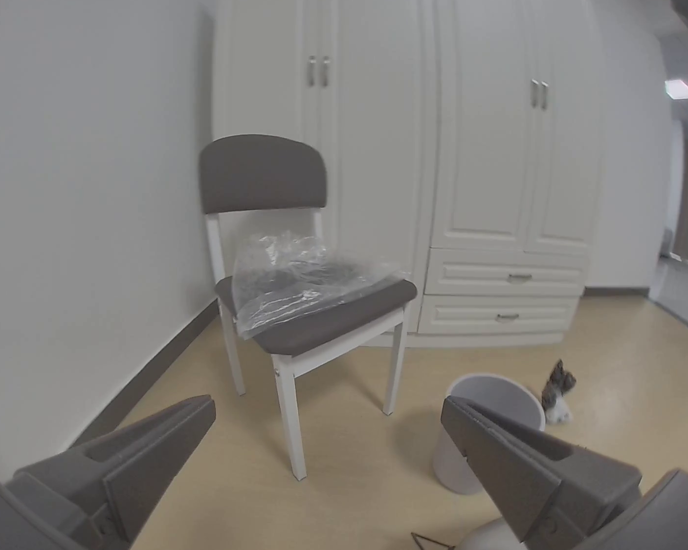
[request] Pixel (435, 268): how much farther than pixel (398, 106), in cm? Return JSON.
[reply] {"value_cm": 19.1}
[request] What's the camera's distance to pixel (245, 457), in cm? Return JSON.
[reply] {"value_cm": 55.7}
[request] camera to pixel (294, 317) distance pls
Give it in cm. Return JSON.
[reply] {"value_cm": 40.3}
[request] Which is the far one, pixel (277, 75) or pixel (467, 255)? Return JSON.
[reply] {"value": "pixel (467, 255)"}
